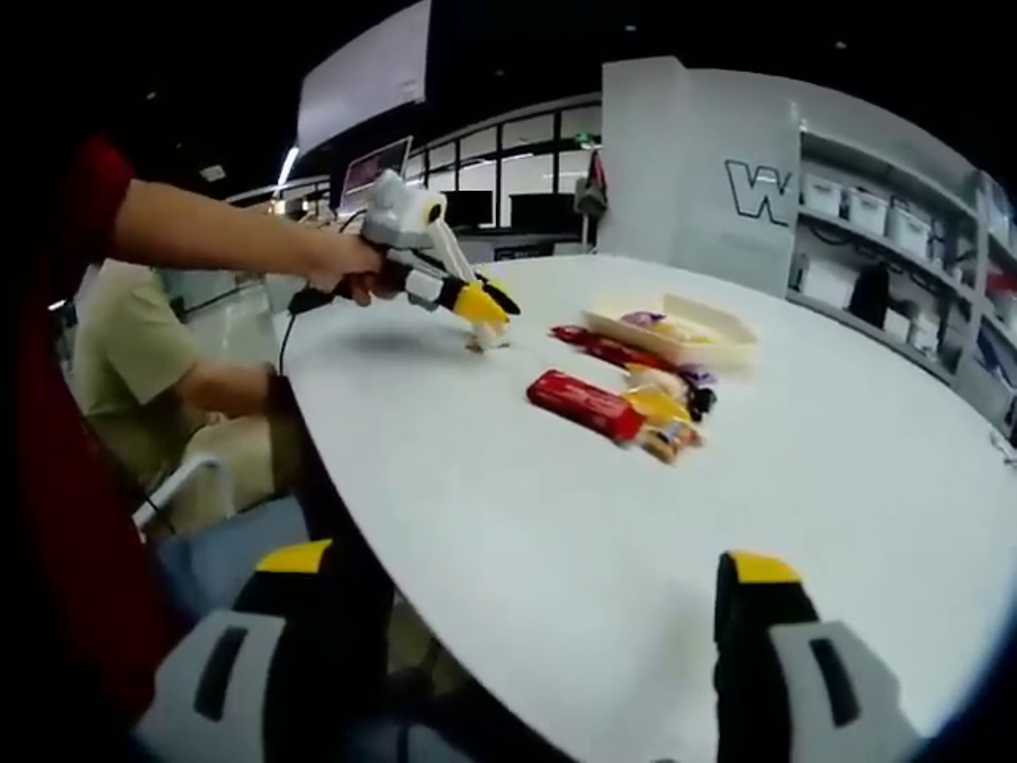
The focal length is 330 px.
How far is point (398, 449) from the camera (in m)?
0.190
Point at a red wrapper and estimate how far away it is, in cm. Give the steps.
Pixel: (566, 396)
Endpoints: (578, 422), (594, 387)
Apparent size = √((594 - 578)² + (422 - 387)²) = 38 px
Physical size ≈ 2.7 cm
Depth = focal length × physical size / apparent size = 330 × 2.7 / 38 = 23.4 cm
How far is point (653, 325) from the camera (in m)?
0.352
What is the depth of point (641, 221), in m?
2.214
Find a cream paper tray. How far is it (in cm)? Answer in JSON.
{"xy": [733, 348], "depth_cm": 27.9}
